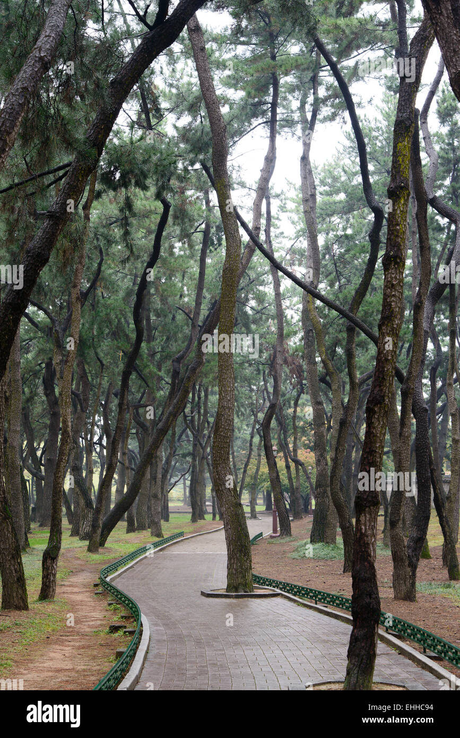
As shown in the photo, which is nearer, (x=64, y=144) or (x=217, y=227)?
(x=64, y=144)

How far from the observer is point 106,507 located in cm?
4000

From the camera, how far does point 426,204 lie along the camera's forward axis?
37.0 feet

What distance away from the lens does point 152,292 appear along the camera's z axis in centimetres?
2645

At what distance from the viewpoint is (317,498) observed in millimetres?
20734

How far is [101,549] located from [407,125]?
17720 mm

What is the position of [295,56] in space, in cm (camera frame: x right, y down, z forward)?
(183, -869, 1727)

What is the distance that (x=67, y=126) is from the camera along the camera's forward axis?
8578 mm

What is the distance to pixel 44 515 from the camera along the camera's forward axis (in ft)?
102

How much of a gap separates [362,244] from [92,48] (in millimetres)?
12970

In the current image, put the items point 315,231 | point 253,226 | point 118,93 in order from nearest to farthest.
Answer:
point 118,93
point 253,226
point 315,231

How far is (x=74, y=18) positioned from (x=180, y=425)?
34.5 m

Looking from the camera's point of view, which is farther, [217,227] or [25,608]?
[217,227]

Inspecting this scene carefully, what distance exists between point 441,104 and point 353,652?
21655mm

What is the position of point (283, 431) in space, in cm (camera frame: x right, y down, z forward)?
(323, 376, 3744)

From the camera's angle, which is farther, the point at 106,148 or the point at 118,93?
the point at 106,148

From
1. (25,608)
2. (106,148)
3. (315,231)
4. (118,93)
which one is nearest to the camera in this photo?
(118,93)

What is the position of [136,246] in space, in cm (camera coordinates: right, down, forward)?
(-333, -433, 2202)

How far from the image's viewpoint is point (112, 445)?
1903 centimetres

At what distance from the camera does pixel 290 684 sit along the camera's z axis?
5.80 m

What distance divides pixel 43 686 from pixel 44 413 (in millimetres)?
31917

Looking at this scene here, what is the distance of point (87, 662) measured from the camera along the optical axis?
7.28 meters

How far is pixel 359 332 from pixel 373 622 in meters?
16.7
